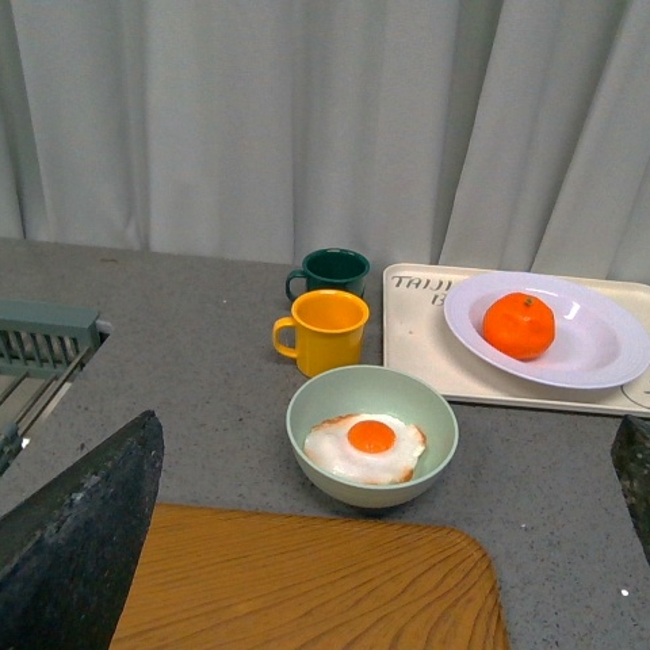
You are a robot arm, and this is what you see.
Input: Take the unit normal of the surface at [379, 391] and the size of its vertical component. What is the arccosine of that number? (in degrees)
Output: 64°
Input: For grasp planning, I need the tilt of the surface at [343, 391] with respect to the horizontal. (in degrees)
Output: 66°
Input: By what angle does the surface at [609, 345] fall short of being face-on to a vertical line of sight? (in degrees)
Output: 31°
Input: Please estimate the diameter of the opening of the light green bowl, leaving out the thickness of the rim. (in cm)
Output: 13 cm
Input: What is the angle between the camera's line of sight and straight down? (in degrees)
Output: 57°
